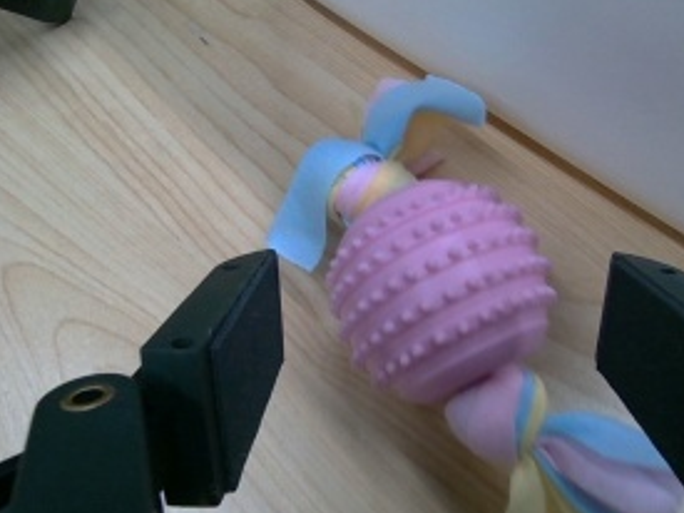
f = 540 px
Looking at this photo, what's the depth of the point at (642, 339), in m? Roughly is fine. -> 0.08
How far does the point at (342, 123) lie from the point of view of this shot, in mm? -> 203
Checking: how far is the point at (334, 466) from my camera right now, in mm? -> 151
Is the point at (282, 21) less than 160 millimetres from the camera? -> no
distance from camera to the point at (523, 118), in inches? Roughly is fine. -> 7
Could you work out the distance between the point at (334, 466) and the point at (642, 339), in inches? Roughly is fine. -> 4
